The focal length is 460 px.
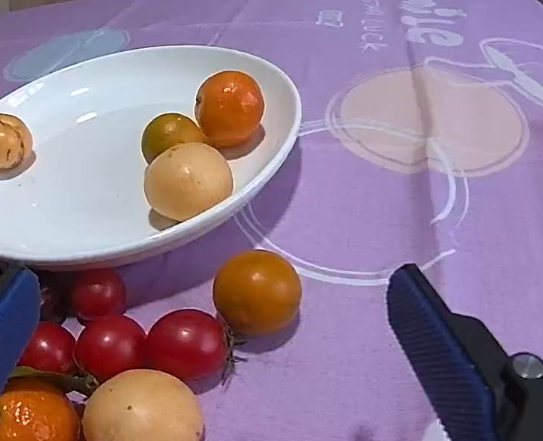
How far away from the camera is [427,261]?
9.12 inches

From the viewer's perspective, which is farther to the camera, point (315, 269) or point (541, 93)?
point (541, 93)

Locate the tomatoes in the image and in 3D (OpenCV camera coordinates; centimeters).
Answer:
[111, 344], at (-6.5, 5.4, 18.2)

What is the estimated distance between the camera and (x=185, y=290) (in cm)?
23.5

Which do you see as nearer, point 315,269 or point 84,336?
point 84,336

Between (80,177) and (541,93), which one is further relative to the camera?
(541,93)

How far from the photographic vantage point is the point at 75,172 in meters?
0.301

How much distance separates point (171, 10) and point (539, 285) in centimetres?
56.5

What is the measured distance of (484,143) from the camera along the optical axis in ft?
1.003

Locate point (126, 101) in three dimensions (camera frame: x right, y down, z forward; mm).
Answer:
(-123, -100, 369)

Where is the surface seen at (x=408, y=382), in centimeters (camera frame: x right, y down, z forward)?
(6.1, 7.2, 18.8)

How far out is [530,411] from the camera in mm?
65

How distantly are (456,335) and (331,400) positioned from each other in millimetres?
111

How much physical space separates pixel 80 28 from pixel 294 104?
1.471 ft

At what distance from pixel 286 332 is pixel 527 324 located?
12.0 cm

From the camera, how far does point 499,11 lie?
1.661 feet

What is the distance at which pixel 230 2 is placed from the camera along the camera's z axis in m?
0.581

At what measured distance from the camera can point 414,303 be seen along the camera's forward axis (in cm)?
10.4
